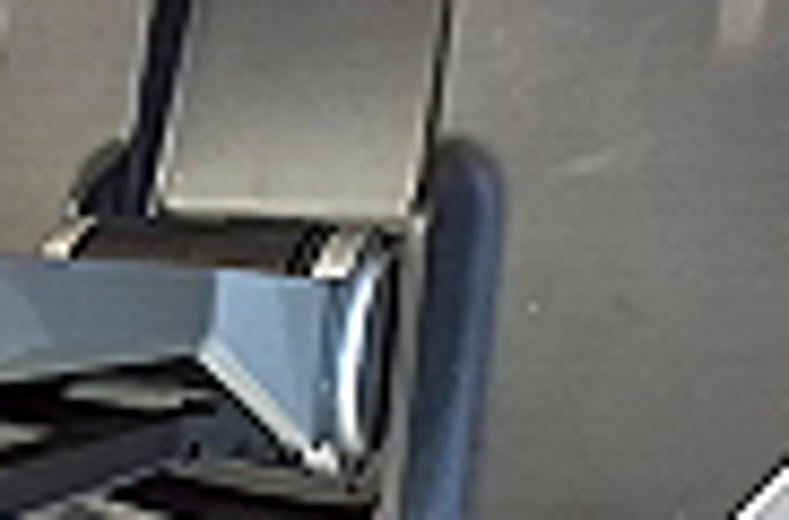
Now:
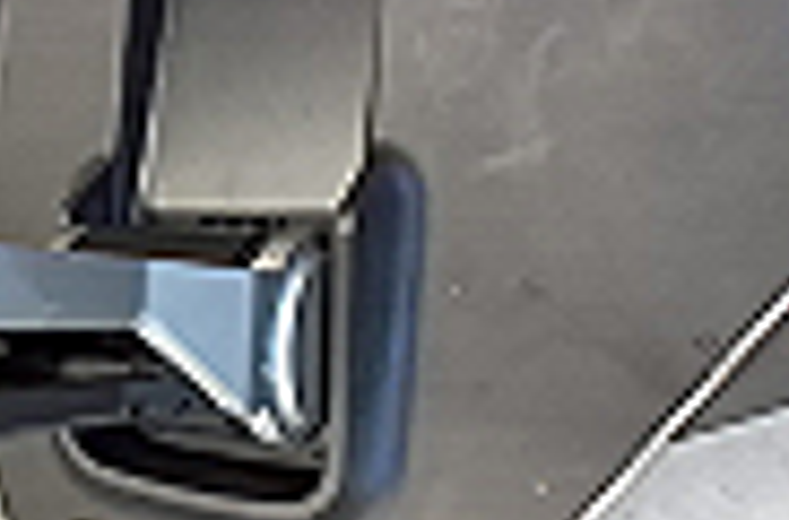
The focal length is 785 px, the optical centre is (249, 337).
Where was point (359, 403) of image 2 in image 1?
[421, 431]
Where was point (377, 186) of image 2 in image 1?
[450, 185]
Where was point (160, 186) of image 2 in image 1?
[179, 184]
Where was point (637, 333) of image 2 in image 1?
[751, 362]
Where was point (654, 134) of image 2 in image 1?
[772, 141]
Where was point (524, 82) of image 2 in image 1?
[621, 77]
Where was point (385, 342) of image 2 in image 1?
[453, 361]
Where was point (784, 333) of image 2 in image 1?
out of view
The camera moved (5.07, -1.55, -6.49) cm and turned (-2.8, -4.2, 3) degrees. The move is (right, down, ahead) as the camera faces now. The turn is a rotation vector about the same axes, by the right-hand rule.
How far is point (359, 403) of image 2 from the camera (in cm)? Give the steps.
In image 1: (421, 431)
Lens distortion: small
Without the rotation = (421, 431) rotated by (2.8, 4.2, -3) degrees = (485, 383)
Disparity in x = 485 - 359 = 126 px
Pixels from centre = 485 - 249 = 236 px
Depth = (focal length · move right - pixels from centre · move ahead) / disparity = (785 · 5.07 - 236 · (-6.49)) / 126 = (3979.95 - (-1531.64)) / 126 = 5511.59 / 126 = 43.7 cm
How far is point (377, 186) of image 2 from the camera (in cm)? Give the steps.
In image 1: (450, 185)
Lens distortion: small
Without the rotation = (450, 185) rotated by (2.8, 4.2, -3) degrees = (506, 129)
Disparity in x = 506 - 377 = 129 px
Pixels from centre = 506 - 249 = 257 px
Depth = (focal length · move right - pixels from centre · move ahead) / disparity = (785 · 5.07 - 257 · (-6.49)) / 129 = (3979.95 - (-1667.93)) / 129 = 5647.88 / 129 = 43.8 cm
